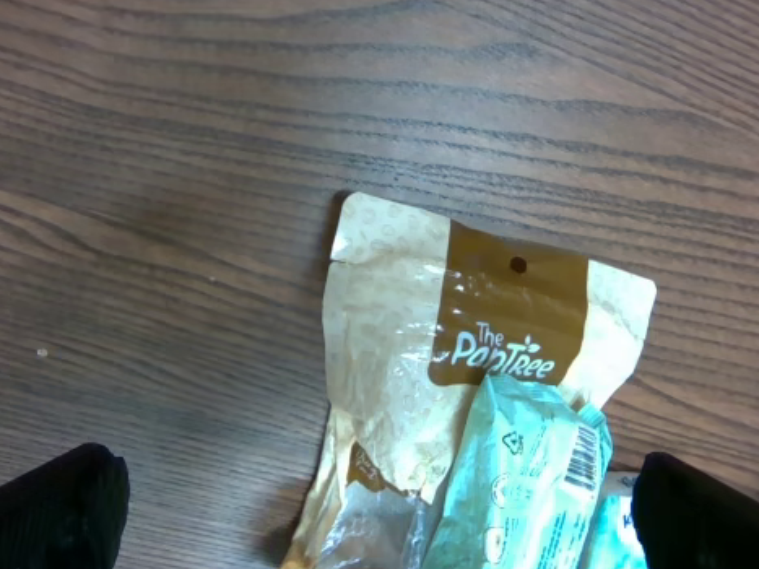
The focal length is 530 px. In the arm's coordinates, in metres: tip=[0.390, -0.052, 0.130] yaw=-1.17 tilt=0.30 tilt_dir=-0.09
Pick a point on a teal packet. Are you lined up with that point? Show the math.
Teal packet: at (533, 456)
Going straight down, the gripper lands at: (331, 325)
Gap right in the image ≈ 0.075 m
Gap up in the image ≈ -0.048 m
Image right, in the arm's axes = (cos(yaw), sin(yaw)) = (cos(-1.17), sin(-1.17)) = (0.390, -0.921)
Image up, in the arm's axes = (-sin(yaw), cos(yaw)) = (0.921, 0.390)
Move = gap right * image right + gap up * image up = 0.075 * (0.390, -0.921) + (-0.048) * (0.921, 0.390) = (-0.015, -0.088) m
New position = tip + move = (0.390, -0.052) + (-0.015, -0.088) = (0.375, -0.140) m
Distance to move = sqrt((-0.015)^2 + (-0.088)^2) = 0.089 m
Lined up (within 0.02 m)? 0.089 >= 0.02, so no
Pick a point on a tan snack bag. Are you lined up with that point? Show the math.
Tan snack bag: at (459, 303)
Going straight down, the gripper lands at: (331, 325)
Gap right in the image ≈ 0.047 m
Gap up in the image ≈ 0.009 m
Image right, in the arm's axes = (cos(yaw), sin(yaw)) = (cos(-1.17), sin(-1.17)) = (0.390, -0.921)
Image up, in the arm's axes = (-sin(yaw), cos(yaw)) = (0.921, 0.390)
Move = gap right * image right + gap up * image up = 0.047 * (0.390, -0.921) + 0.009 * (0.921, 0.390) = (0.027, -0.040) m
New position = tip + move = (0.390, -0.052) + (0.027, -0.040) = (0.417, -0.092) m
Distance to move = sqrt(0.027^2 + (-0.040)^2) = 0.048 m
Lined up (within 0.02 m)? 0.048 >= 0.02, so no
